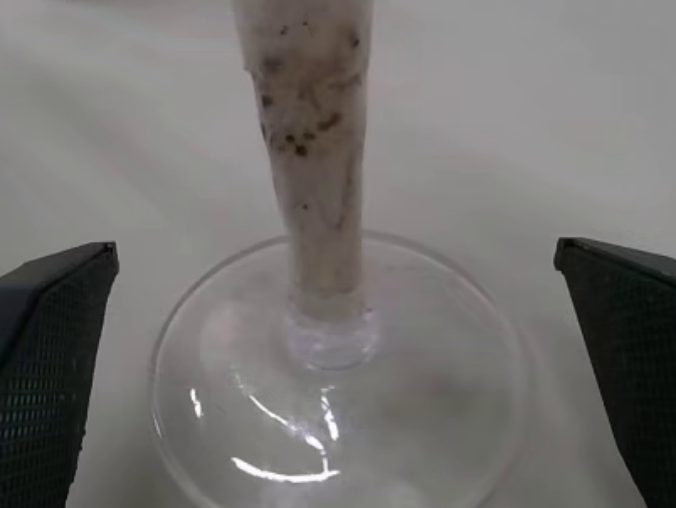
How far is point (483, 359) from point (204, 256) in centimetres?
6.1

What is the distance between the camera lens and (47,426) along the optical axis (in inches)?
2.83

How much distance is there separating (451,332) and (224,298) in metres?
0.04

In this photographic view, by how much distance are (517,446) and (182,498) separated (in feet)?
0.18

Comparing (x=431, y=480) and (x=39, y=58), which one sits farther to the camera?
(x=39, y=58)

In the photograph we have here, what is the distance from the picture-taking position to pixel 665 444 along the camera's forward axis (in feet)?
0.26

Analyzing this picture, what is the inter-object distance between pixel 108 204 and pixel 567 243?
0.352 ft

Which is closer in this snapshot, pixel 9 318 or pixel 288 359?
pixel 9 318

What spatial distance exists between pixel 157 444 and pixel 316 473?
0.03m

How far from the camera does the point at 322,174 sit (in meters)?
0.08

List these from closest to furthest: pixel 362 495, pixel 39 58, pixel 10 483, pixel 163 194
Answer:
pixel 10 483 → pixel 362 495 → pixel 163 194 → pixel 39 58

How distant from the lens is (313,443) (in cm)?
11.5

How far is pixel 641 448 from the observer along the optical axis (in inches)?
3.34

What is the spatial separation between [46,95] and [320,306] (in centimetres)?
13.8

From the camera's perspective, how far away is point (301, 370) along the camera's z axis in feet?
0.41

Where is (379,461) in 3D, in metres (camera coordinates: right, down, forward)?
(0.006, 0.034, 0.113)

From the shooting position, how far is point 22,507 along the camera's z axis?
66 millimetres

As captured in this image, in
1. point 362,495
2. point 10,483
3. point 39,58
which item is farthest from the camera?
point 39,58

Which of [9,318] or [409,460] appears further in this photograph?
[409,460]

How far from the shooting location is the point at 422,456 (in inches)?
4.46

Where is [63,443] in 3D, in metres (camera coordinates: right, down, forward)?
(-0.032, 0.022, 0.076)

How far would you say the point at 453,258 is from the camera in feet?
0.46

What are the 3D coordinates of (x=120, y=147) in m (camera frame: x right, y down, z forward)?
(-0.061, -0.030, 0.178)
